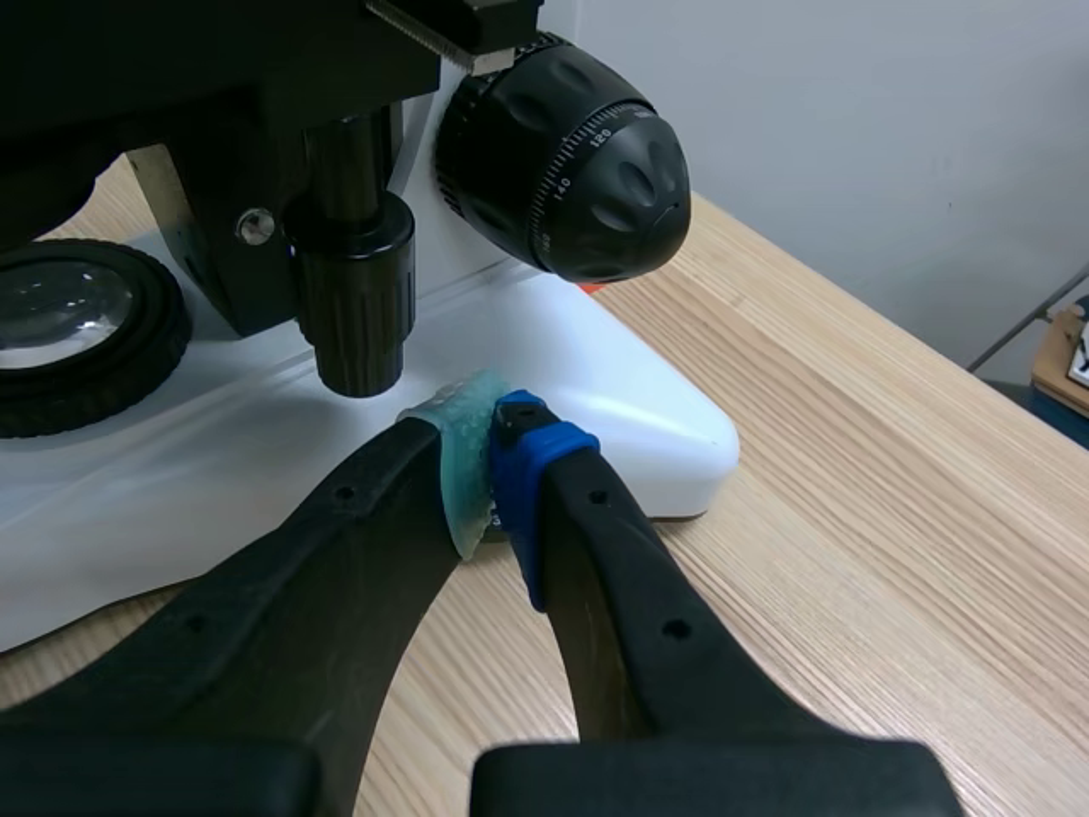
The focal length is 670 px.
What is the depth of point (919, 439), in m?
0.309
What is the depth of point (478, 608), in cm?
21.6
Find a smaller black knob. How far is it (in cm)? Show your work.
Position in the image: (557, 160)
Edges: (456, 92), (681, 242)
Size in the image = sqrt((681 - 456)^2 + (242 - 92)^2) = 270 px
True size: about 6.8 cm
Depth = focal length * true size / size in the image = 670 * 6.8 / 270 = 16.9 cm
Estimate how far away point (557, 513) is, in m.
0.095
